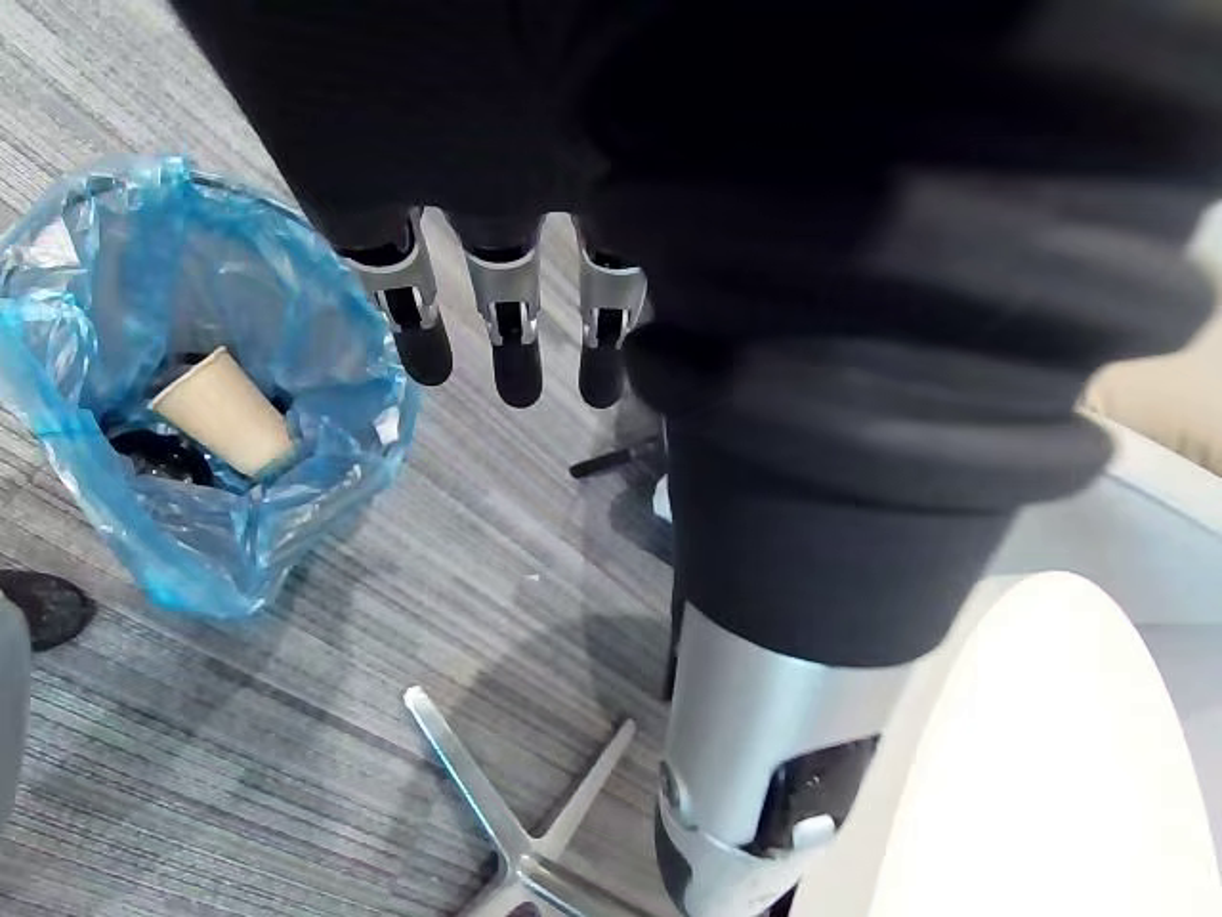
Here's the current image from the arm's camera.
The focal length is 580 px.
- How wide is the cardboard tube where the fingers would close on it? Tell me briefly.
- Side to side, the width of the cardboard tube is about 60 millimetres.
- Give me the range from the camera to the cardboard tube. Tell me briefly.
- The cardboard tube appears at a camera distance of 452 millimetres.
